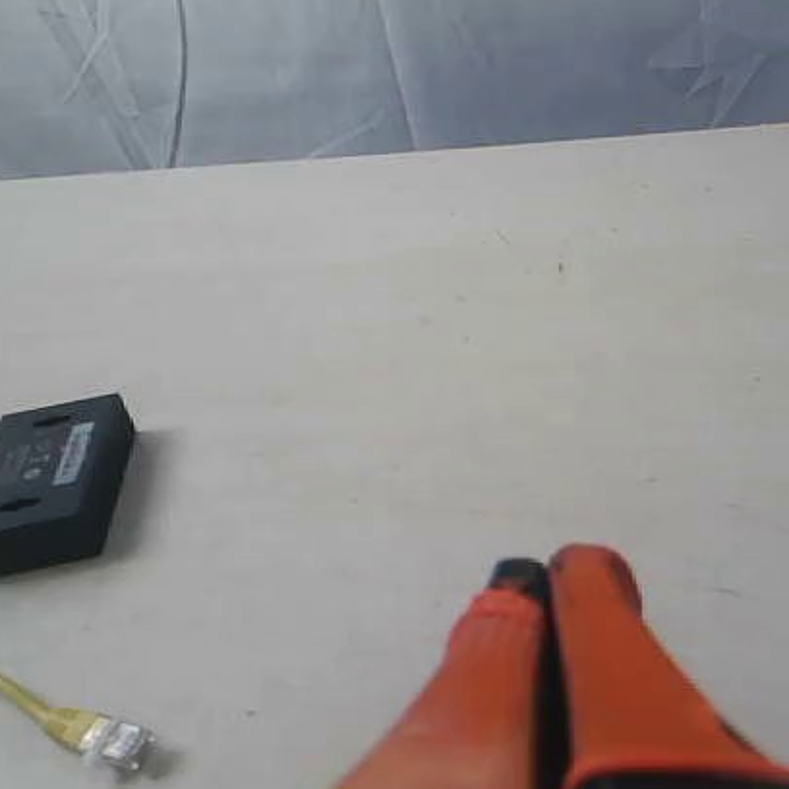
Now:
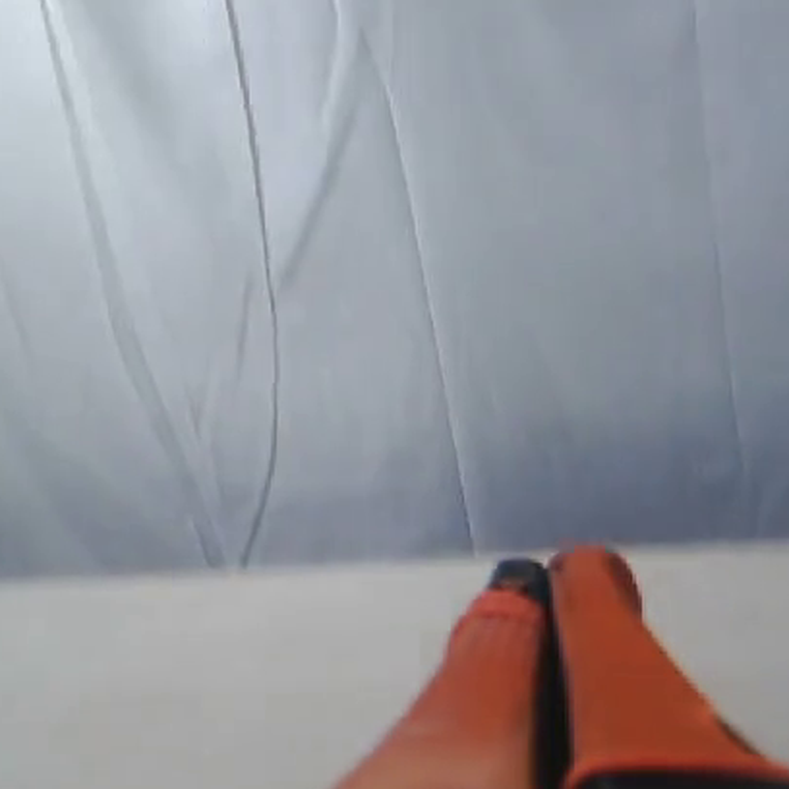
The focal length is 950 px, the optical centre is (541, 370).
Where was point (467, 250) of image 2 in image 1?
out of view
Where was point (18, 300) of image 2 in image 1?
out of view
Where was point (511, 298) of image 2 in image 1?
out of view
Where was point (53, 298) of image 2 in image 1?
out of view
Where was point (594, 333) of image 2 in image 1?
out of view
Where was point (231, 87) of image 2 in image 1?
out of view
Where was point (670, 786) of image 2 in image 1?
on the gripper
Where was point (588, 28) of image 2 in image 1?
out of view
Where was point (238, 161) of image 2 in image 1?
out of view
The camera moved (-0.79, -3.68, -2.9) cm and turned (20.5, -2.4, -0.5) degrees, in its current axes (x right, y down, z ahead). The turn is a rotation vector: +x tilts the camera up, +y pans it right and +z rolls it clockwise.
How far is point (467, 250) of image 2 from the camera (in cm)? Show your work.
In image 1: out of view, so can't triangulate
Depth ≈ 62.1 cm
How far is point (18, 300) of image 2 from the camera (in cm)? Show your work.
In image 1: out of view, so can't triangulate
Depth ≈ 68.4 cm
